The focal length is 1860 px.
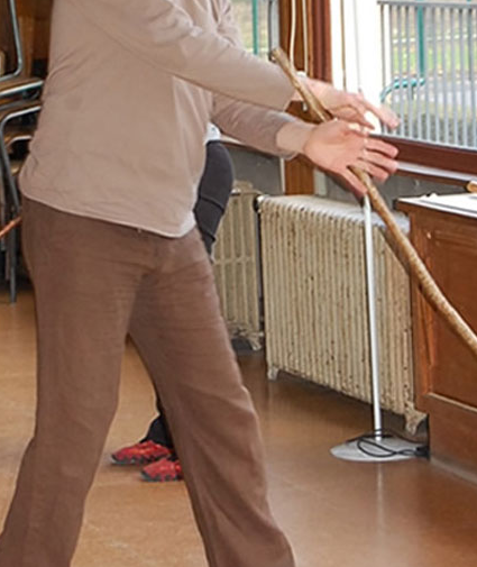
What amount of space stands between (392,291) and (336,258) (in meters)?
0.35

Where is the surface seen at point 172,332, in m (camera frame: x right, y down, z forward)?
(-0.13, 0.10, 3.71)

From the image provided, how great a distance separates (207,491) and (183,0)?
986 mm

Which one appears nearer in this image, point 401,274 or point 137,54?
point 137,54

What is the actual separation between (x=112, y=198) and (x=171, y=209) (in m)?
0.12

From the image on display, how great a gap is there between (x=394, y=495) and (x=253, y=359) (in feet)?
5.90

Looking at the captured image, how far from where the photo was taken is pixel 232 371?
3.75m

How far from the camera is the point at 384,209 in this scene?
347cm

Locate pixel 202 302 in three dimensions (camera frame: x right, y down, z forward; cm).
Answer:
(-7, 4, 372)

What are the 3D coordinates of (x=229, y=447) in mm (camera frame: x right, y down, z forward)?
(-18, 329, 3739)

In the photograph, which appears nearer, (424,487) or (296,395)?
(424,487)

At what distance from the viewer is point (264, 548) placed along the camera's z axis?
381 centimetres

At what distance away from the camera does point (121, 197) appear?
11.7 feet

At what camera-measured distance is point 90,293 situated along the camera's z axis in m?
3.61

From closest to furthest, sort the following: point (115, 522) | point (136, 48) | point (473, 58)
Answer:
point (136, 48)
point (115, 522)
point (473, 58)

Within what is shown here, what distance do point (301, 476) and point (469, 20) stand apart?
4.84ft

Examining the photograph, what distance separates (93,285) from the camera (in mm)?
3605

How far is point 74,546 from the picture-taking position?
146 inches

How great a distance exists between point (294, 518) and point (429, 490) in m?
0.42

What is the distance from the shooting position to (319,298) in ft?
19.1

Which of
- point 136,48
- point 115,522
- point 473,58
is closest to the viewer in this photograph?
point 136,48

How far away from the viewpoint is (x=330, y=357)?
5.76 meters

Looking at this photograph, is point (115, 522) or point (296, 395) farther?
point (296, 395)
